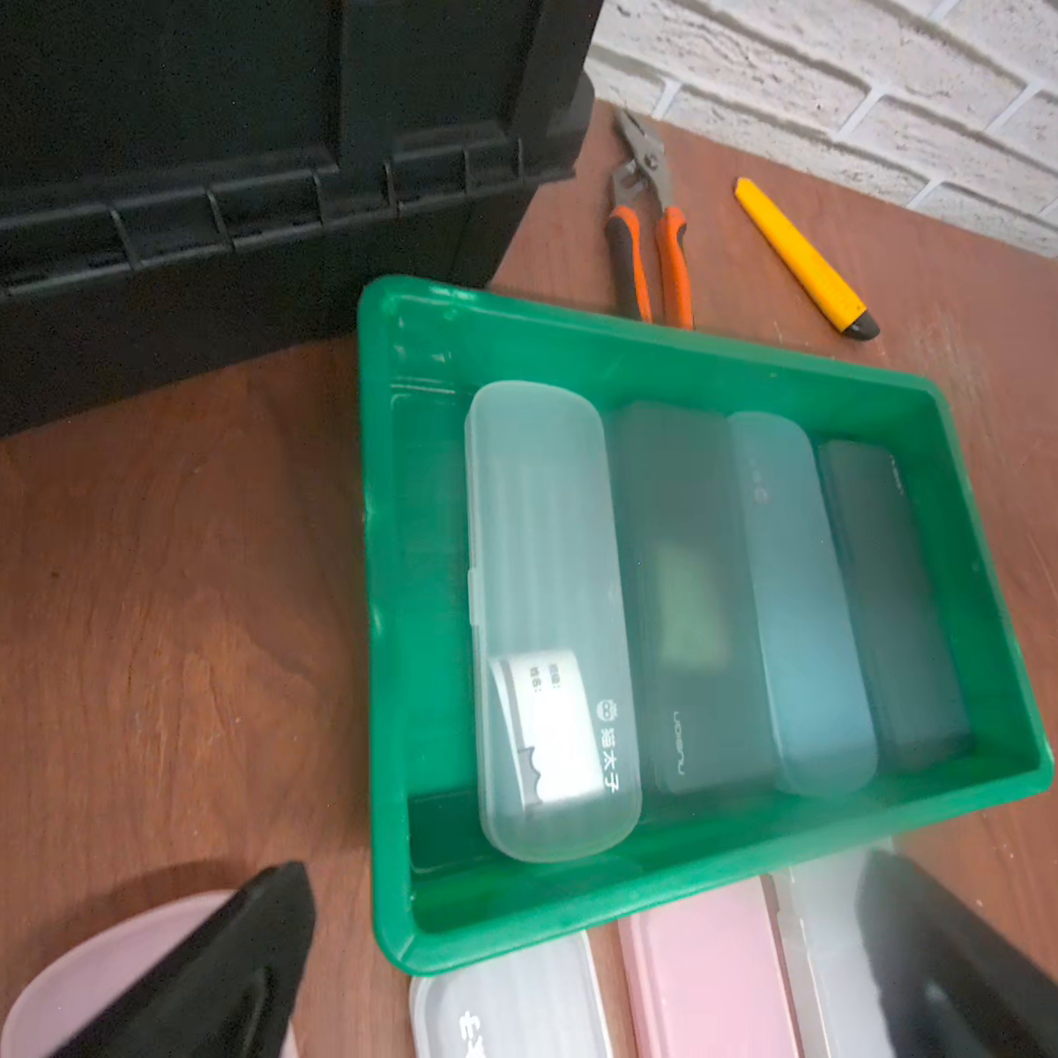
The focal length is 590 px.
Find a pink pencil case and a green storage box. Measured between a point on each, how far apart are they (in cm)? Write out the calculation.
Pink pencil case: pixel (701, 953), depth ≈ 27.6 cm
Green storage box: pixel (465, 905), depth ≈ 21.2 cm
Gap across the image ≈ 11.2 cm
Depth gap = 27.6 - 21.2 = 6.4 cm
Straight-line distance = √(gap across the image² + depth gap²) = √(11.2² + 6.4²) = 12.9 cm
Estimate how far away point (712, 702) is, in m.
0.301
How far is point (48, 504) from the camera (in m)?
0.232
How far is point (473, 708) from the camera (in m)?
0.274
